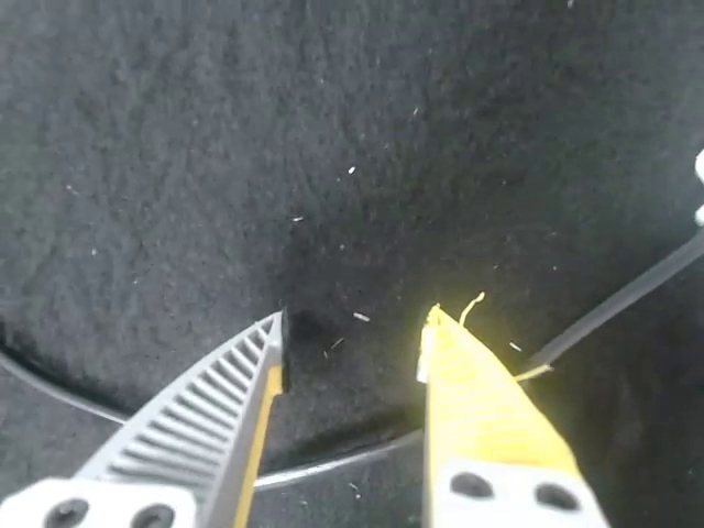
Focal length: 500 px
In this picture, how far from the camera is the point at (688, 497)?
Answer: 13.2 centimetres
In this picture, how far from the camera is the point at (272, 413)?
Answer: 13.1 centimetres
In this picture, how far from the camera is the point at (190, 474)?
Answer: 7.8 centimetres
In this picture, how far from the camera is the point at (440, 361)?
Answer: 10.5 centimetres
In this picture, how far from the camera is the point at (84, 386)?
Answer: 13.1 centimetres
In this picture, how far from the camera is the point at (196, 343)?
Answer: 12.9 centimetres
